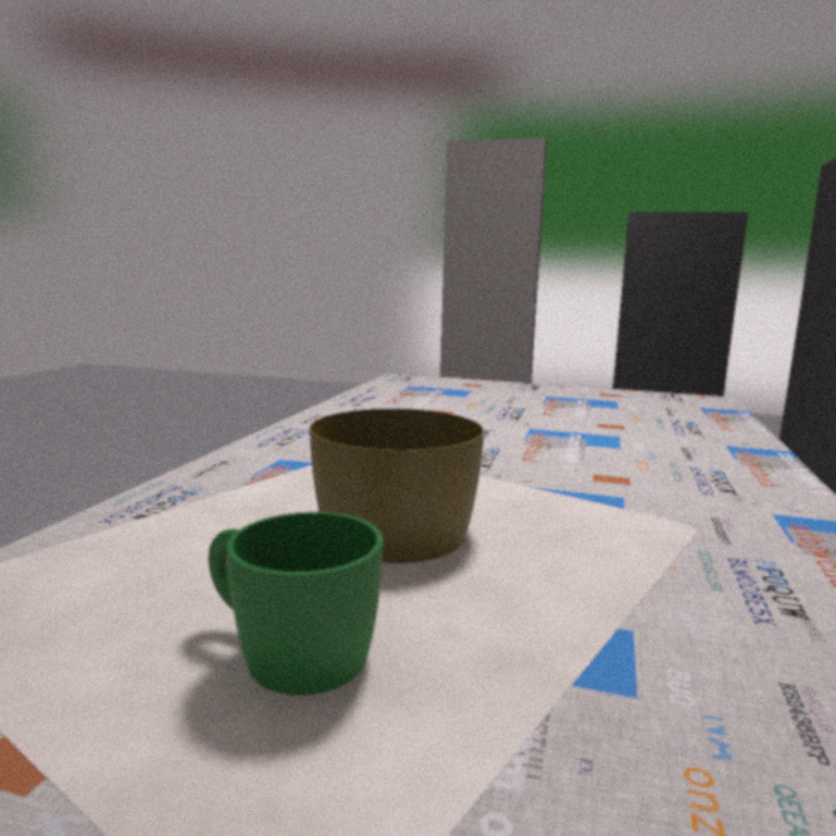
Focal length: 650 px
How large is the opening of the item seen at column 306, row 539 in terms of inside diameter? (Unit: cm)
7
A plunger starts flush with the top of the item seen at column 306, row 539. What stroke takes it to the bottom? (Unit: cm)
6
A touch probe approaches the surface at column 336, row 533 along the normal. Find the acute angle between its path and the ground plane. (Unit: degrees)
1
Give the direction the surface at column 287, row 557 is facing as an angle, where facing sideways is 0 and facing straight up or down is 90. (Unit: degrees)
4
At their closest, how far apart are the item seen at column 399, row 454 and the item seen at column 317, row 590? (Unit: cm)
6
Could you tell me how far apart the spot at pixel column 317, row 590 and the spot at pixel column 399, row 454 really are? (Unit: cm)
14
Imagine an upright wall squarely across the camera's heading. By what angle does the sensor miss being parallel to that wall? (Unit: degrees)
13
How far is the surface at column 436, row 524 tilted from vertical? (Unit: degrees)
9
